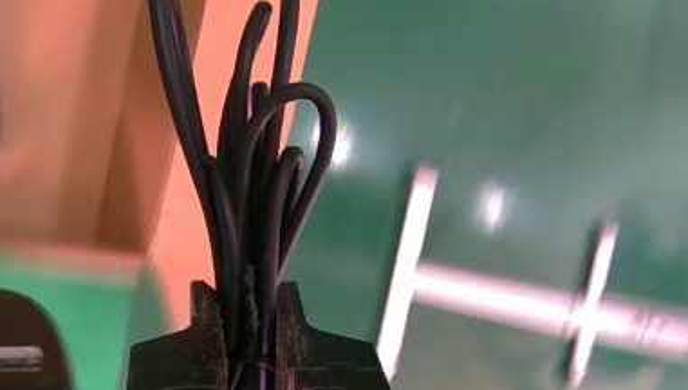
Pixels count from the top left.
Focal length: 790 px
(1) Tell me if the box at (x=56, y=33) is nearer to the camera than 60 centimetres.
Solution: yes
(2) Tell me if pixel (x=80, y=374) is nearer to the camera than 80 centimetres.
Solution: yes
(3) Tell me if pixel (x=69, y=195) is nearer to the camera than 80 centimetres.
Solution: yes
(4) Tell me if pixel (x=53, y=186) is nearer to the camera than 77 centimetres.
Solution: yes
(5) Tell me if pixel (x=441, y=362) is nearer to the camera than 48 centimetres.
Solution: no
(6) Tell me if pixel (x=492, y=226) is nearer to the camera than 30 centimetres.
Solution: no
